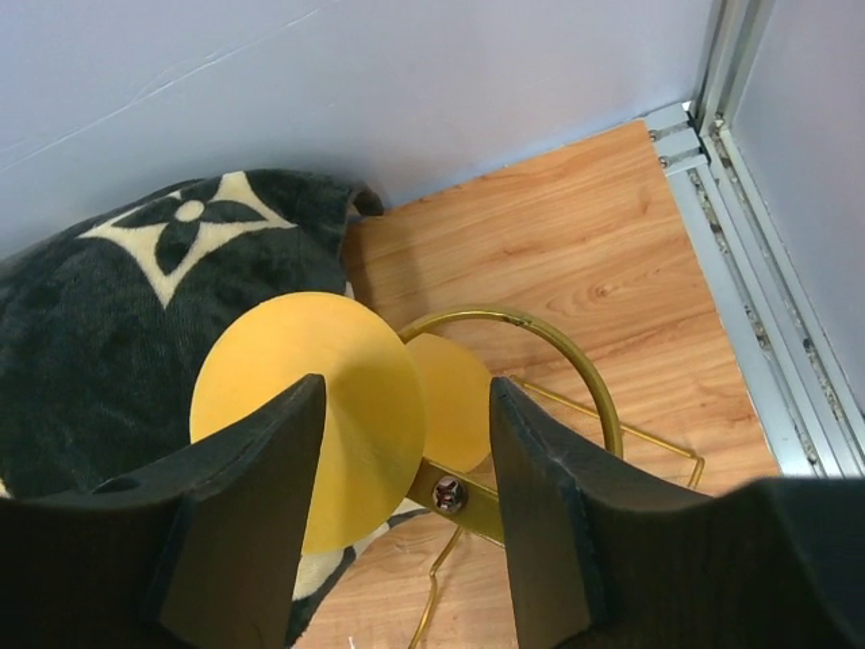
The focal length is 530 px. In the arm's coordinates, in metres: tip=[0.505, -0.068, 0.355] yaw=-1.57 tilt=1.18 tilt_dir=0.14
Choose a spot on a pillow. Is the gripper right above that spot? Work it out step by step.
Pillow: at (115, 307)
Where the gripper would land: (405, 390)
Gap right in the image ≈ -0.247 m
Gap up in the image ≈ 0.083 m
Image right, in the arm's axes = (cos(yaw), sin(yaw)) = (cos(-1.57), sin(-1.57)) = (0.001, -1.000)
Image up, in the arm's axes = (-sin(yaw), cos(yaw)) = (1.000, 0.001)
Move = gap right × image right + gap up × image up = -0.247 × (0.001, -1.000) + 0.083 × (1.000, 0.001) = (0.083, 0.247) m
New position = tip + move = (0.505, -0.068) + (0.083, 0.247) = (0.588, 0.179) m
Distance to move = √(0.083² + 0.247²) = 0.261 m
Lined up (within 0.02 m)? 0.261 ≥ 0.02, so no
